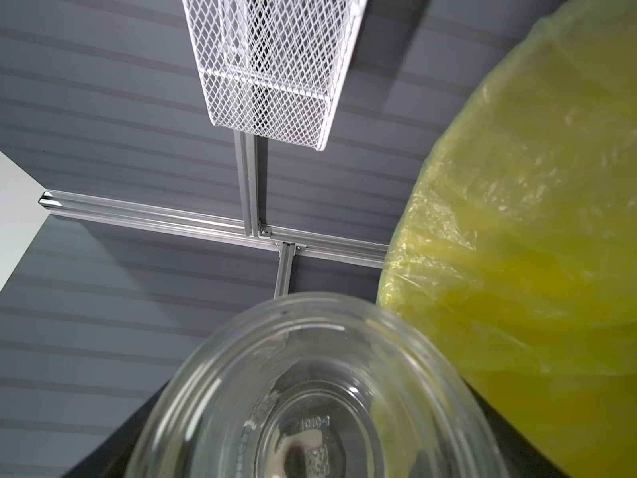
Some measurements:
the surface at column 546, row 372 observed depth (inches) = 6.7
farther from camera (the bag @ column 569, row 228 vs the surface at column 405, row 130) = surface at column 405, row 130
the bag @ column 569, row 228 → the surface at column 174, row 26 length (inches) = 15.4
